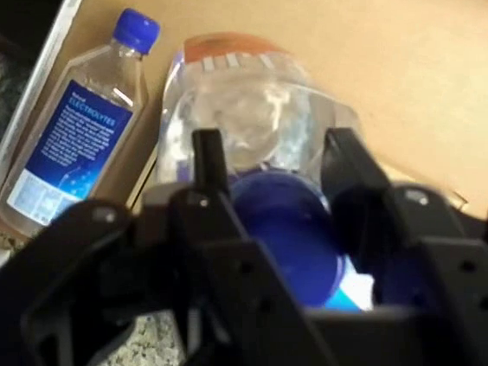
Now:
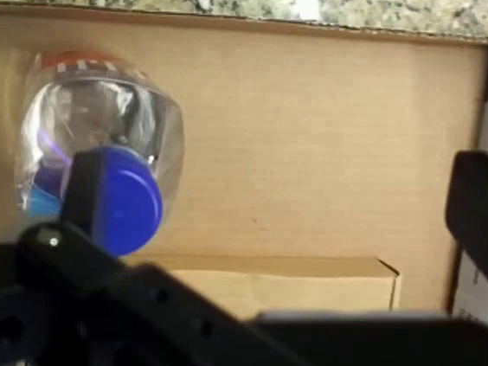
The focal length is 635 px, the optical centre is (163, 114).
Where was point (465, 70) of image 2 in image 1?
out of view
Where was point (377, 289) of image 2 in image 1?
hidden
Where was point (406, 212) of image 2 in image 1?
out of view
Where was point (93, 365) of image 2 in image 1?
on the gripper
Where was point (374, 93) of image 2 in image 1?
out of view
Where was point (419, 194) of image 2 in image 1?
out of view
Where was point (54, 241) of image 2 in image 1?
on the gripper
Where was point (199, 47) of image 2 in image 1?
out of view
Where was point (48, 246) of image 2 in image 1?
on the gripper
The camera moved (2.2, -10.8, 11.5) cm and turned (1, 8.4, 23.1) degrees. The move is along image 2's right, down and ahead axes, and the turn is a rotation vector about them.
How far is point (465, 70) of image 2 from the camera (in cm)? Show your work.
Match in image 1: out of view, so can't triangulate
Depth by eye ~ 41.1 cm
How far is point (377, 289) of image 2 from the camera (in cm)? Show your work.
Match in image 1: hidden, so can't triangulate
Depth by eye ~ 41.3 cm
